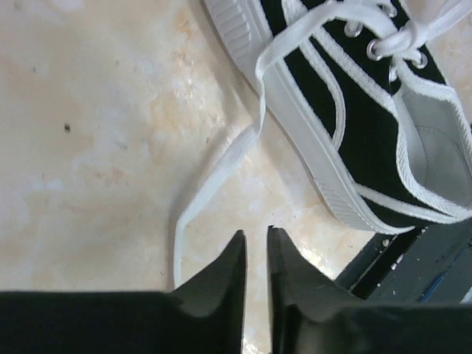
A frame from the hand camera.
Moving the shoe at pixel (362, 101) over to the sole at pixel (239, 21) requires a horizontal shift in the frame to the left.
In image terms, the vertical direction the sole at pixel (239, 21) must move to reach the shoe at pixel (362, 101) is down.
